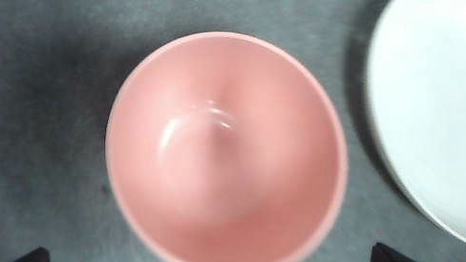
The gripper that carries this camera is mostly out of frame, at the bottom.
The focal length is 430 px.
Camera view: the white plate at <439, 53> left or right of the gripper?
a. right b. left
a
What's the spacing between the jaw tips and the bowl at <227, 155>?
a. 0.145m b. 0.072m
a
How far in the gripper's pointing direction does the white plate at <439, 53> lie beyond the fingertips?
a. 0.144m b. 0.218m
b
